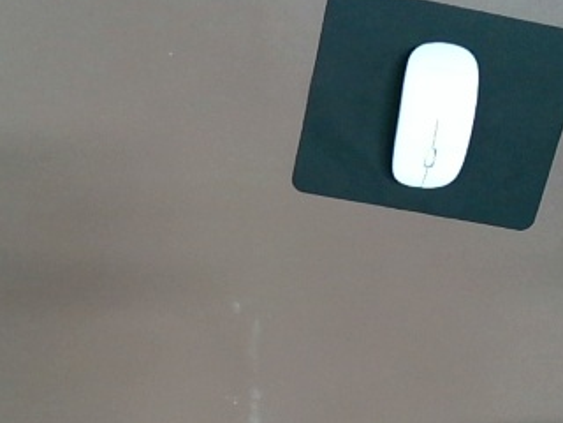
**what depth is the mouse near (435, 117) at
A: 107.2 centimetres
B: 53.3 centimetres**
B

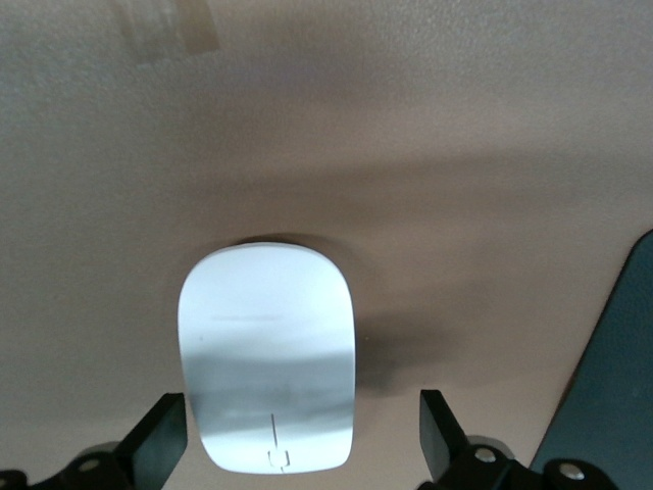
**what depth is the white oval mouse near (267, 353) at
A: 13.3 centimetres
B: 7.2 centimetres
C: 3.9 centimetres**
A

